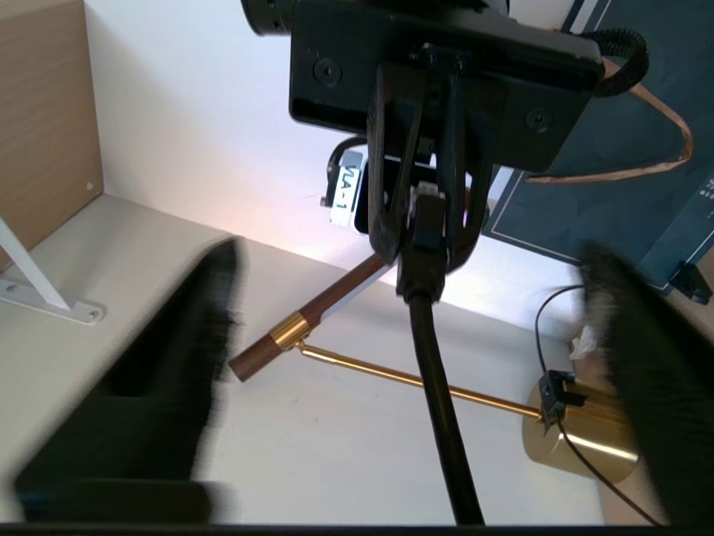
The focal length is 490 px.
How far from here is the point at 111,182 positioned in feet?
2.604

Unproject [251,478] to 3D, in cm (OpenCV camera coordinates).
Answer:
(-11.9, 23.7, 54.4)

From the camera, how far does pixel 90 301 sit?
65.4 cm

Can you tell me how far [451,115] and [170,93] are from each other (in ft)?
2.072

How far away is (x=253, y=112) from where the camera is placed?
678mm

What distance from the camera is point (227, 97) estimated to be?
0.674 m

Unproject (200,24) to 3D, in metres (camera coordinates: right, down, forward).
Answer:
(-0.200, -0.311, 0.624)

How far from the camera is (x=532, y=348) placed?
0.786 metres

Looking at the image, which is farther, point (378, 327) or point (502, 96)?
point (378, 327)

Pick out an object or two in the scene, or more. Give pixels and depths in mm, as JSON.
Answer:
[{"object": "brass lamp", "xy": [576, 431], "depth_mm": 555}]

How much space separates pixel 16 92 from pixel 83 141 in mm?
143

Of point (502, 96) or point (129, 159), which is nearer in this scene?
point (502, 96)

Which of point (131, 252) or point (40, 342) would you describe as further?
point (131, 252)

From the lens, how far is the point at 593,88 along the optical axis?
164 millimetres

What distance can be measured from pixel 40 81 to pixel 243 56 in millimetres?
250

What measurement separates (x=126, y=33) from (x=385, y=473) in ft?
2.158

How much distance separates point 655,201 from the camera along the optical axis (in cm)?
54.1

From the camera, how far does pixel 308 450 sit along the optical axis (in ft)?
1.912
